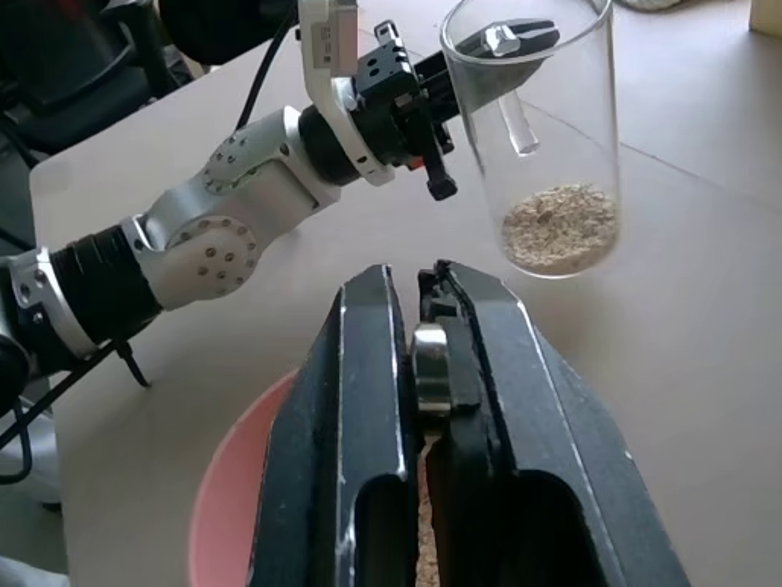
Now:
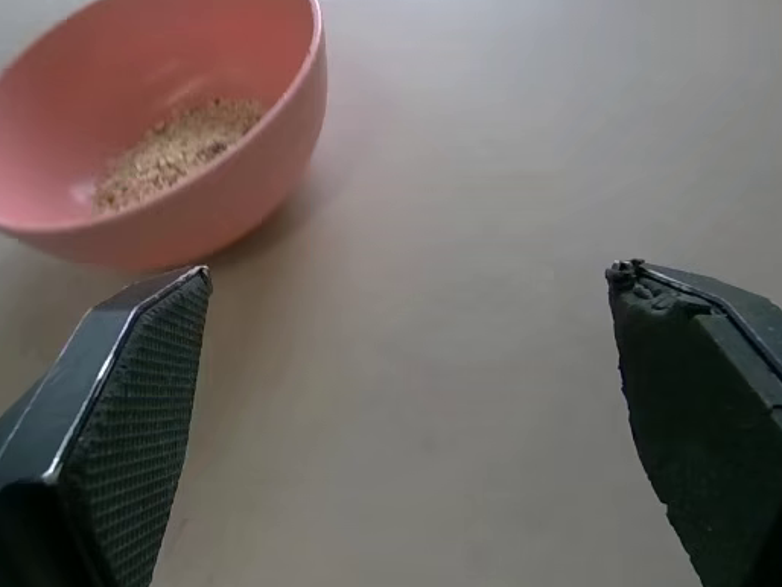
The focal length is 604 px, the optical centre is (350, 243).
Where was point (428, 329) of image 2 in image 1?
out of view
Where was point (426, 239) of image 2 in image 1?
out of view
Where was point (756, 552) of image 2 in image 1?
on the gripper
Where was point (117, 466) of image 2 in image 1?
on the gripper
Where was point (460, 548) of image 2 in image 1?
out of view
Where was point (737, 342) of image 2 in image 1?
on the gripper
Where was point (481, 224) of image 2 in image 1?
out of view
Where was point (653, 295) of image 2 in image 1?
on the gripper
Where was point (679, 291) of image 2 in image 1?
on the gripper
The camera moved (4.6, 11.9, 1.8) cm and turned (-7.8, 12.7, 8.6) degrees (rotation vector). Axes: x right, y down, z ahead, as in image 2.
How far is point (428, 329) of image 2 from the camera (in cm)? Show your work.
In image 1: out of view, so can't triangulate
Depth by eye: about 18.2 cm
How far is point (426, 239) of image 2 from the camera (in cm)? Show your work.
In image 1: out of view, so can't triangulate
Depth by eye: about 20.0 cm
